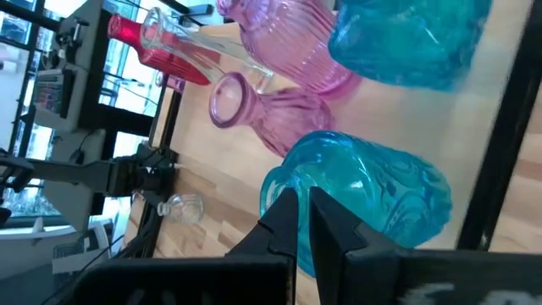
**Question:** If objects were handed over in order from the top of the image to the bottom, which of the wider ribbed pink-purple jar-shaped vase at (284, 25) or the blue vase at (383, 182) would be handed over last?
[A] the wider ribbed pink-purple jar-shaped vase [B] the blue vase
**Answer:** B

**Question:** Taking x as the pixel column, increasing rightward, which object would argmax over x return: the blue vase at (383, 182) or the wider ribbed pink-purple jar-shaped vase at (284, 25)?
[A] the blue vase [B] the wider ribbed pink-purple jar-shaped vase
**Answer:** A

**Question:** Sliding the blue vase at (383, 182) away from the wider ribbed pink-purple jar-shaped vase at (284, 25)? Push it right or left, as the camera sees it?
[A] right [B] left
**Answer:** A

